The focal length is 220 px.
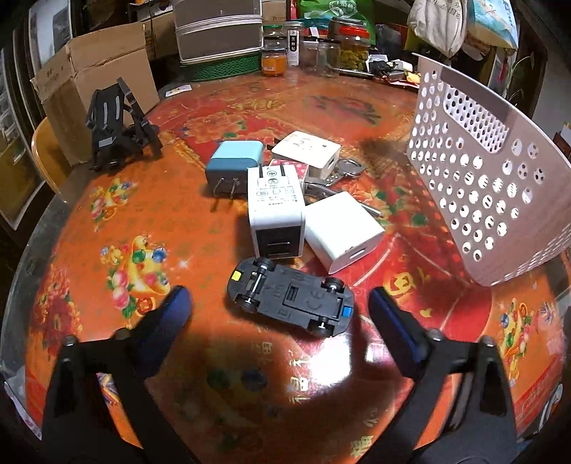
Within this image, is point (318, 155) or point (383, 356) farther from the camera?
point (318, 155)

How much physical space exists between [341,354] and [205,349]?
8.2 cm

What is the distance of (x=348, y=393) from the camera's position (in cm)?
9.4

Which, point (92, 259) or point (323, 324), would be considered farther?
point (92, 259)

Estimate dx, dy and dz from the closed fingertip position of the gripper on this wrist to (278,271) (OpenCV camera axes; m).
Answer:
(0.000, -0.010, -0.015)

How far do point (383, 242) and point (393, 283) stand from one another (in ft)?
0.117

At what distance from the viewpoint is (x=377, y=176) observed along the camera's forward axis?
0.207 m

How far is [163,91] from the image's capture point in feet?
1.485

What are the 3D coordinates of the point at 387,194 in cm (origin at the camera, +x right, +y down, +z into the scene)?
(10.3, -2.9, 19.1)

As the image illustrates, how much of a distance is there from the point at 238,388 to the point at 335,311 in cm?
7.2

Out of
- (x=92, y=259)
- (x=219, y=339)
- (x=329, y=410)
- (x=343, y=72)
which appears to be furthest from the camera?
(x=343, y=72)

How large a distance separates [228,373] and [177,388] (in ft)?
0.119

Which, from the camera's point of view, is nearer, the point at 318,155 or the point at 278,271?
the point at 278,271

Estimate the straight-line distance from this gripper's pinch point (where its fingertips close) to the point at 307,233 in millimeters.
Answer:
35

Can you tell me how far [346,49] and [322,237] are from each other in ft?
1.991

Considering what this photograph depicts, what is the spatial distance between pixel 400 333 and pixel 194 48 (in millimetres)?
663

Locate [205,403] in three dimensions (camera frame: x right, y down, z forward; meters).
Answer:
(-0.043, 0.104, 0.090)

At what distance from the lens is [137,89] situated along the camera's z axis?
0.291 meters

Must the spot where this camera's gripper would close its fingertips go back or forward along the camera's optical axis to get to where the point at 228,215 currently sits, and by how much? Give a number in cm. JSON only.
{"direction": "forward", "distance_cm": 4.6}

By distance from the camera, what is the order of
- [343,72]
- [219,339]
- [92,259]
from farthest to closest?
1. [343,72]
2. [92,259]
3. [219,339]

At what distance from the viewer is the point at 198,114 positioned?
314 mm

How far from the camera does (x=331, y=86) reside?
0.405 m

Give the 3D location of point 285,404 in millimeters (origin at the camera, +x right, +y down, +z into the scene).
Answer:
(3, 100, 92)

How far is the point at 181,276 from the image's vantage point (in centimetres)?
14.2

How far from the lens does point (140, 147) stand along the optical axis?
229mm

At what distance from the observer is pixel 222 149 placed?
0.181m

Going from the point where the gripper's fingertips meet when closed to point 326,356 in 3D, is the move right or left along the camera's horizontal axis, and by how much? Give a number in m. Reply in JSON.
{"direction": "right", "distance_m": 0.028}
